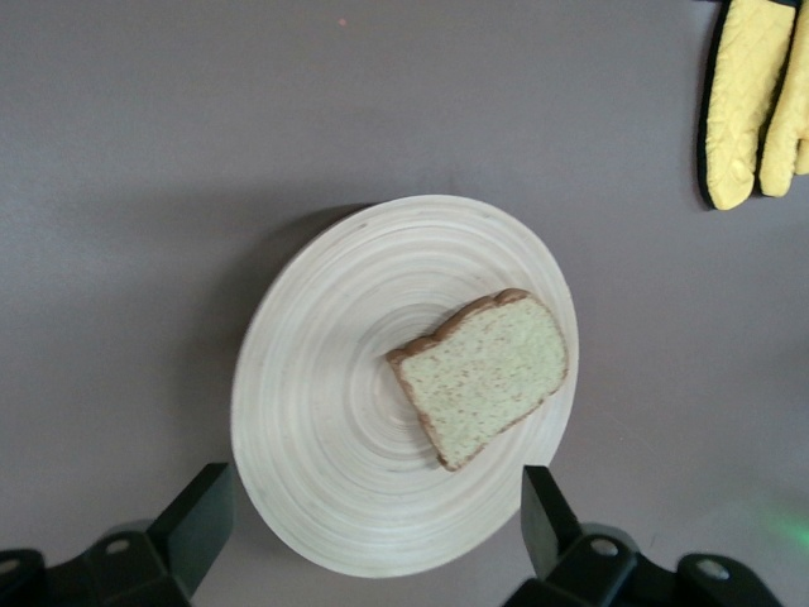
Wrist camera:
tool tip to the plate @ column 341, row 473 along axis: 0.209 m
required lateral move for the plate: left
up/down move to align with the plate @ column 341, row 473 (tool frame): down 0.084 m
